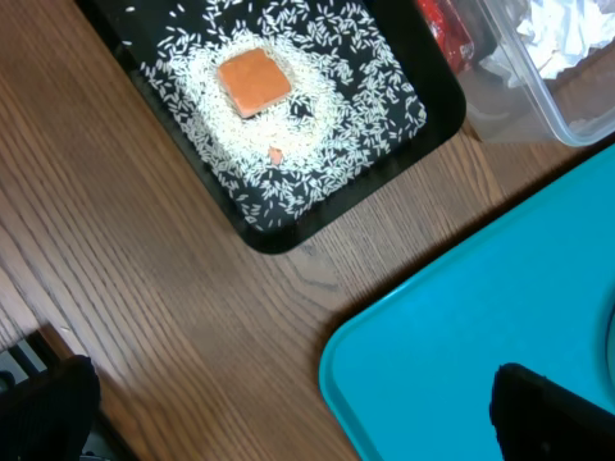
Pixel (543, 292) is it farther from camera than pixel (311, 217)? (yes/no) Yes.
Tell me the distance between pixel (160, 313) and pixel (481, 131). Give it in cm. 29.0 cm.
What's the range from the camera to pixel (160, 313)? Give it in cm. 31.0 cm.
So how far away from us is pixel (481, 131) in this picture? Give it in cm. 33.9 cm.
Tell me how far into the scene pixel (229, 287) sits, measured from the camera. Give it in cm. 31.8 cm.
